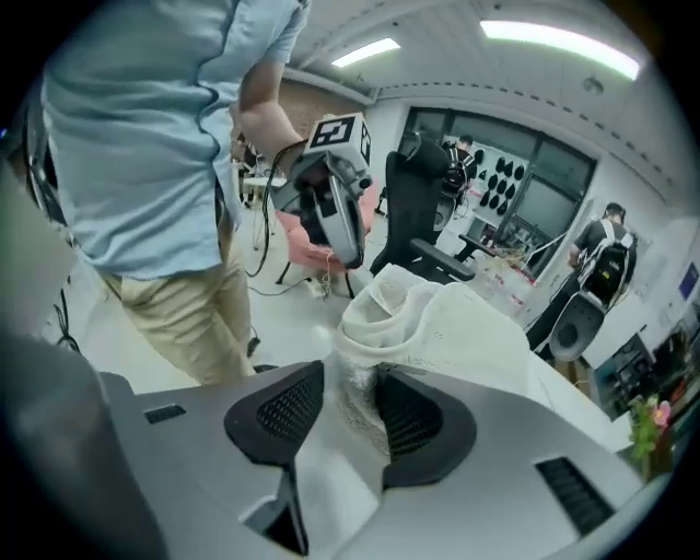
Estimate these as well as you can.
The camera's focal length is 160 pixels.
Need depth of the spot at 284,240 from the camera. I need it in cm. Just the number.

179.4

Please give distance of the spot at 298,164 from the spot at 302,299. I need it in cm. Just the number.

111.4

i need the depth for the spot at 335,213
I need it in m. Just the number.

0.172

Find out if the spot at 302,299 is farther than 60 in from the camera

no

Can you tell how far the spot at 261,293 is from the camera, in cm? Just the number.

117.5

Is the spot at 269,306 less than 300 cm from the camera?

yes

